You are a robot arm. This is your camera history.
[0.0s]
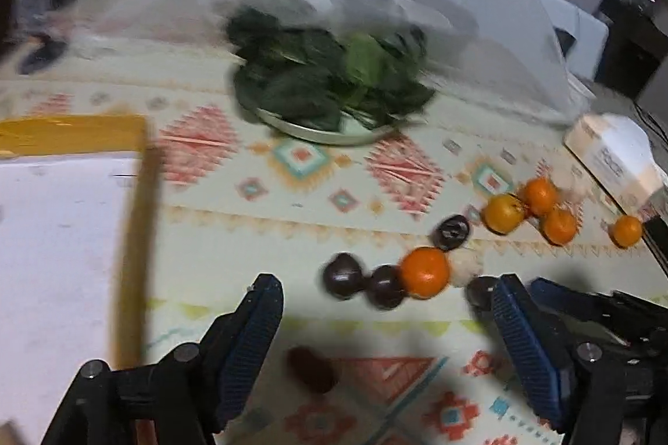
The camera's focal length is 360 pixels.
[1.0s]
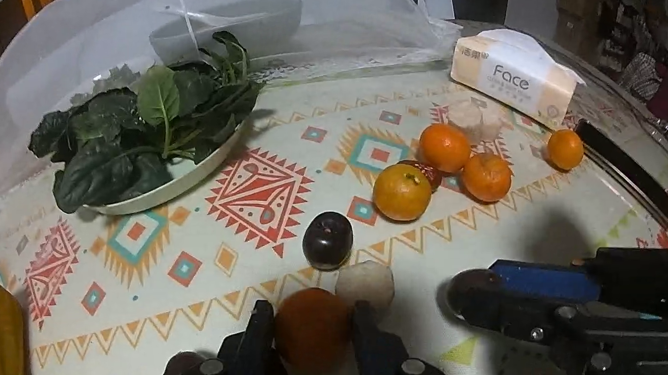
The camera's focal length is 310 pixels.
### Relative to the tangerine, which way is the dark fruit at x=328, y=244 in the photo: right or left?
Left

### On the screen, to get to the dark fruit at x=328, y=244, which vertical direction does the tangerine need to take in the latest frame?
Down

